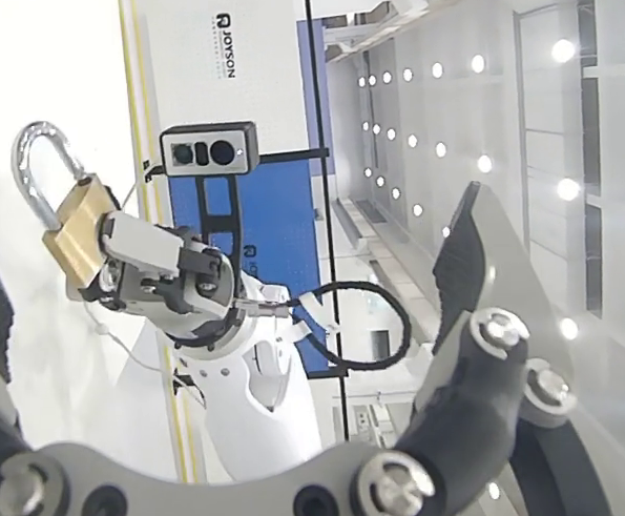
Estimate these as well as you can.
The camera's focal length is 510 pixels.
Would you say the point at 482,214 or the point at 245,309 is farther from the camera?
point at 245,309
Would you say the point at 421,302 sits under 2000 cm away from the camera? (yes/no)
Yes
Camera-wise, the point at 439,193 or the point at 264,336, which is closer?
point at 264,336
